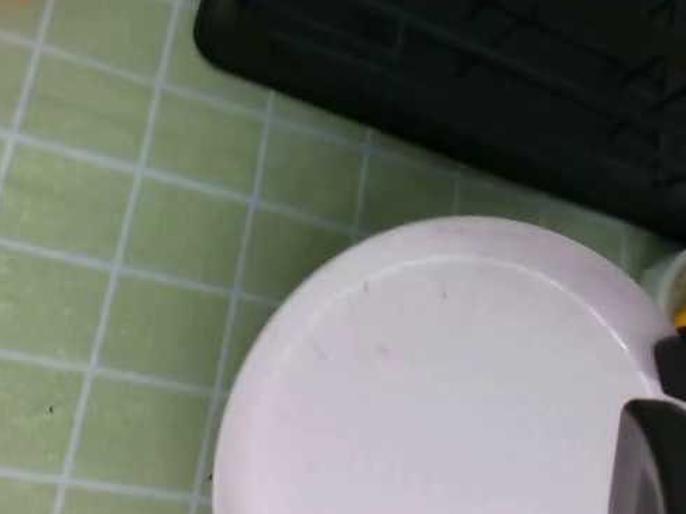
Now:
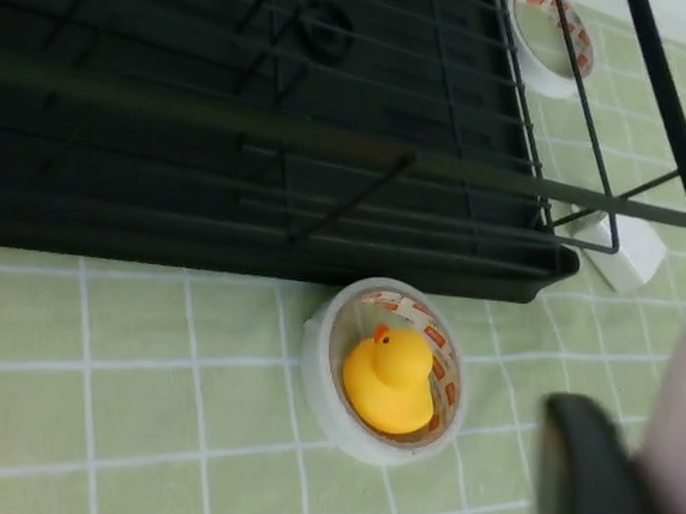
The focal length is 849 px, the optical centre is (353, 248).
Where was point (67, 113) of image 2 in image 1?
[478, 30]
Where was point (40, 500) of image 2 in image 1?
hidden
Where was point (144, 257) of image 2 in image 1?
[514, 174]
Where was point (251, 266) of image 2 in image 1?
[607, 204]
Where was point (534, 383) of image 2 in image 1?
out of view
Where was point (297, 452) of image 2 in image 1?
hidden
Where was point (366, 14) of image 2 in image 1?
out of view
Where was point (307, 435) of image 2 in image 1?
hidden
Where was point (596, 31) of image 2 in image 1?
out of view
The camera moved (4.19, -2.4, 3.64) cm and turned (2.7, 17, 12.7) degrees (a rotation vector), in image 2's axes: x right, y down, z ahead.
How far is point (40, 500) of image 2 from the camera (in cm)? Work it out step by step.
Same point in image 1: hidden, so can't triangulate
Estimated depth ≈ 33.7 cm
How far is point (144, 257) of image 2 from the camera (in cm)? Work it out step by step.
Same point in image 1: (514, 174)
Lens distortion: small
With the camera's turn undone = (514, 174) rotated by (-2.7, -17, -12.7) degrees = (246, 209)
Disparity in x = 246 - 144 = 102 px
Pixels from centre = 246 - 353 = -107 px
Depth = (focal length × move right - pixels from centre × move ahead) / disparity = (849 × 4.19 - (-107) × 3.64) / 102 = (3557.31 - (-389.48)) / 102 = 3946.79 / 102 = 38.7 cm
